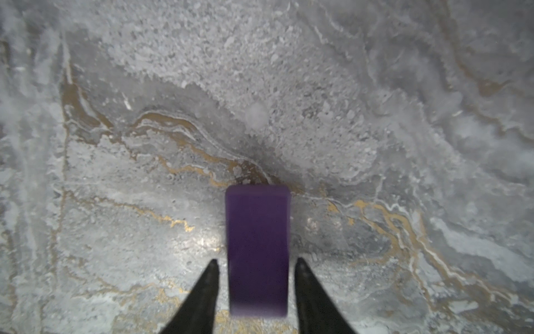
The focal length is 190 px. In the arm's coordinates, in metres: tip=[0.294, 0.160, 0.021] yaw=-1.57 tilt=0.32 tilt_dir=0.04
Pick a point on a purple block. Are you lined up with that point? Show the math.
Purple block: at (257, 231)
Where the gripper would land: (260, 270)
Offset right in the picture: about -0.001 m
Offset up in the picture: about 0.024 m
Picture right, in the arm's axes = (cos(yaw), sin(yaw)) = (cos(-1.57), sin(-1.57)) = (0.001, -1.000)
Picture up, in the arm's axes = (-sin(yaw), cos(yaw)) = (1.000, 0.001)
Move = offset right * picture right + offset up * picture up = -0.001 * (0.001, -1.000) + 0.024 * (1.000, 0.001) = (0.024, 0.001) m
Goal = tip + move = (0.294, 0.160) + (0.024, 0.001) = (0.318, 0.161) m
Length of the move = sqrt(0.024^2 + 0.001^2) = 0.024 m
Lined up (within 0.02 m)? 0.024 >= 0.02, so no
